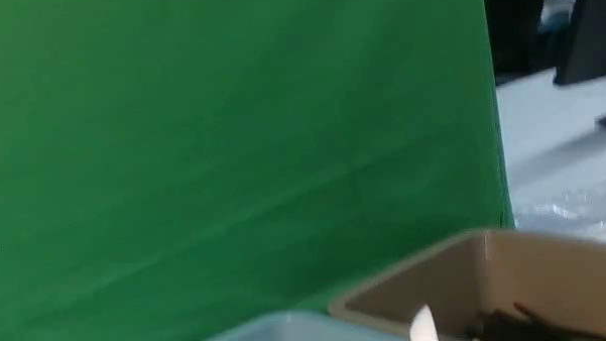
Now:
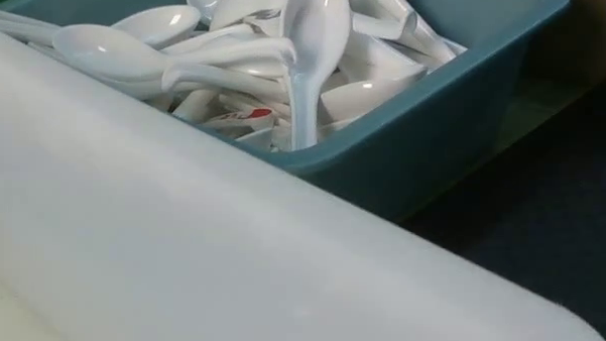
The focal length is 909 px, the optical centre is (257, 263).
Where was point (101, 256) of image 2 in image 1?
out of view
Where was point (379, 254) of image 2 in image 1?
out of view
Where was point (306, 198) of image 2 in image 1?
out of view
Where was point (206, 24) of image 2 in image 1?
out of view
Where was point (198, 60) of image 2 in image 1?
out of view
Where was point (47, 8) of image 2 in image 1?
out of view
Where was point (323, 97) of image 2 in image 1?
out of view
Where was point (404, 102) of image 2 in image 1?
out of view
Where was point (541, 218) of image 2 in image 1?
out of view
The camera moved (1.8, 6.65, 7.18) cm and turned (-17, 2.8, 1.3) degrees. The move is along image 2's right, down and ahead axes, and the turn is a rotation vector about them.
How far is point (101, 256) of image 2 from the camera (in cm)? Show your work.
Match in image 1: out of view, so can't triangulate
Depth by eye ≈ 36.3 cm
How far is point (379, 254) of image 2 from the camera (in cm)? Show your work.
Match in image 1: out of view, so can't triangulate
Depth by eye ≈ 23.7 cm
